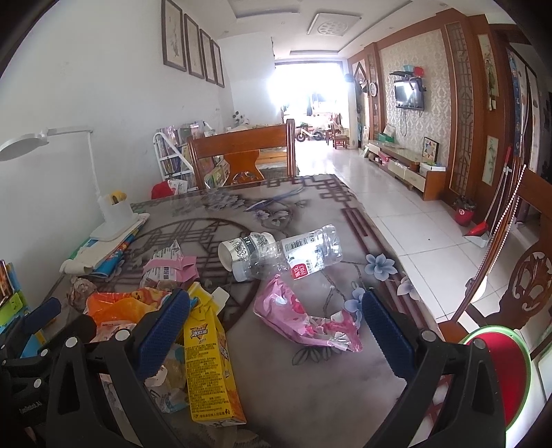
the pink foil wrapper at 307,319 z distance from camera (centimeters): 21.5
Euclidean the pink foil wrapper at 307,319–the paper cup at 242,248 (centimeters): 16.6
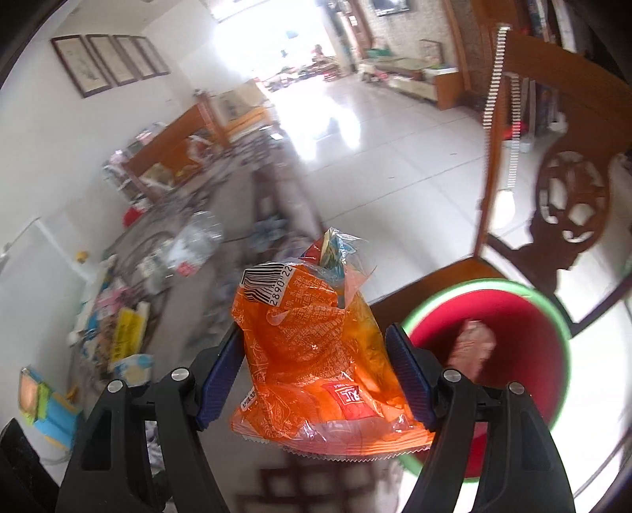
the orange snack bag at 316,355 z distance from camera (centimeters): 9.0
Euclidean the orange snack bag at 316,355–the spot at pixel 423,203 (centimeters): 132.6
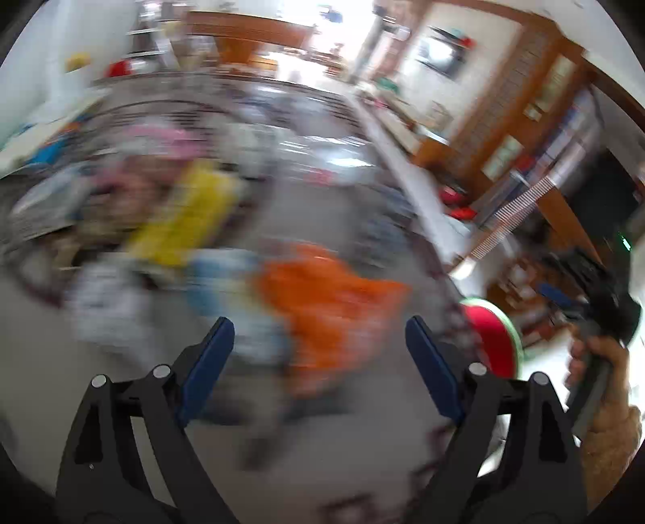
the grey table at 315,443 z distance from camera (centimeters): 14.5
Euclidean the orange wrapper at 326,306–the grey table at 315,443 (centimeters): 10.8
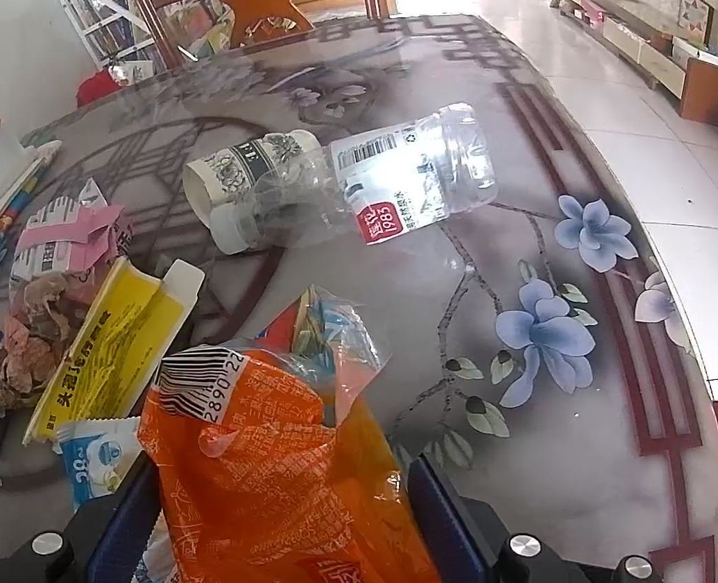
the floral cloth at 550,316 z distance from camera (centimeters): 20.5
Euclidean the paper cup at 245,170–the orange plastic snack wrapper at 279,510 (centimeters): 22.2
